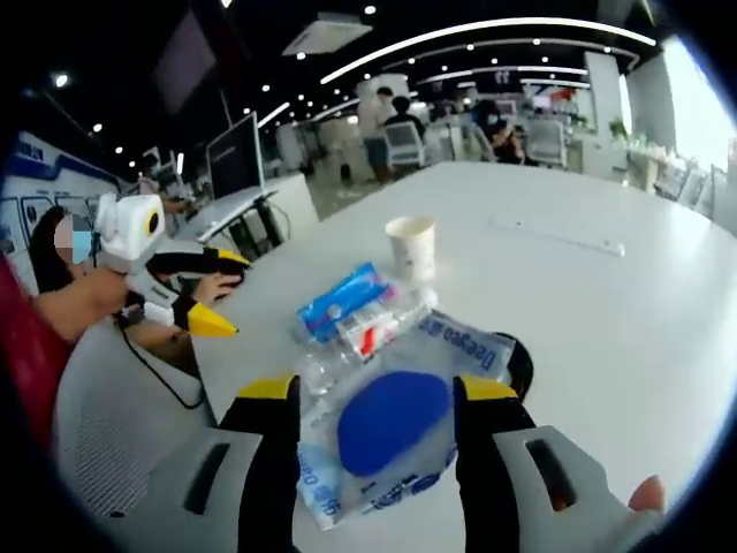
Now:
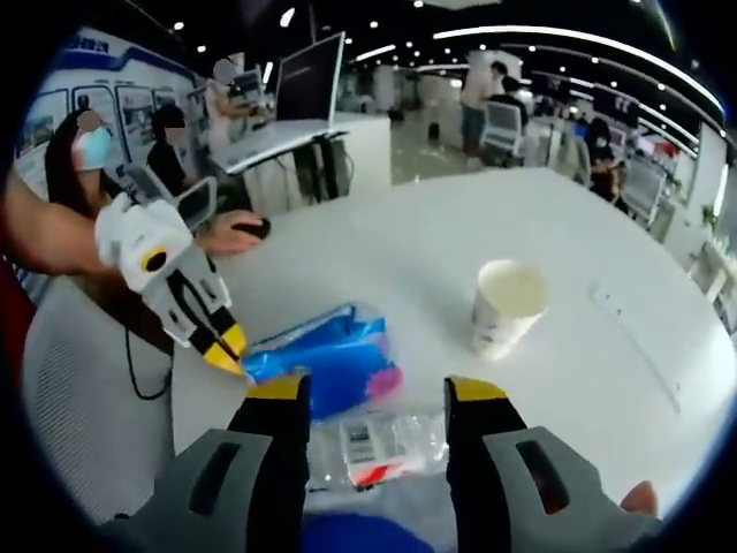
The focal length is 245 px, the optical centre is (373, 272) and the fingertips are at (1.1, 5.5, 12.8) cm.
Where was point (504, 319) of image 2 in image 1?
[409, 241]
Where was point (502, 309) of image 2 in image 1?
[404, 236]
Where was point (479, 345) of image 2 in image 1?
[407, 271]
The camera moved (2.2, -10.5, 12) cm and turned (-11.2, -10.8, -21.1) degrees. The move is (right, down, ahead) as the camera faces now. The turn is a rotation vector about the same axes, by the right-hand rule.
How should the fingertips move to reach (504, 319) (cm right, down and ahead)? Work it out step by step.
Match in image 1: (409, 241)
Lens distortion: noticeable, but triangulation still works here
Without the rotation = (409, 241) rotated by (11.2, 10.8, 21.1) degrees = (479, 214)
Parallax in y = 214 − 319 = -105 px
Pixels from centre = 214 − 272 = -58 px
Depth = (focal length × move down − pixels from centre × move ahead) / parallax = (245 × (-10.5) − (-58) × 12) / (-105) = (-2572.5 − (-696)) / (-105) = -1876.5 / (-105) = 17.9 cm
Right of the camera ≈ 10.9 cm
Down from the camera ≈ 3.9 cm
From the fingertips = (right, down, depth) − fingertips = (10.9, 3.9, 17.9) − (1.1, 5.5, 12.8) = (9.8, -1.6, 5.1) cm
Between the fingers? no
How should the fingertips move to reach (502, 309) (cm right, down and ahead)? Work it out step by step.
Match in image 1: (404, 236)
Lens distortion: noticeable, but triangulation still works here
Without the rotation = (404, 236) rotated by (11.2, 10.8, 21.1) degrees = (476, 207)
Parallax in y = 207 − 309 = -102 px
Pixels from centre = 207 − 272 = -65 px
Depth = (focal length × move down − pixels from centre × move ahead) / parallax = (245 × (-10.5) − (-65) × 12) / (-102) = (-2572.5 − (-780)) / (-102) = -1792.5 / (-102) = 17.6 cm
Right of the camera ≈ 10.4 cm
Down from the camera ≈ 3.0 cm
From the fingertips = (right, down, depth) − fingertips = (10.4, 3.0, 17.6) − (1.1, 5.5, 12.8) = (9.3, -2.5, 4.8) cm
Between the fingers? no
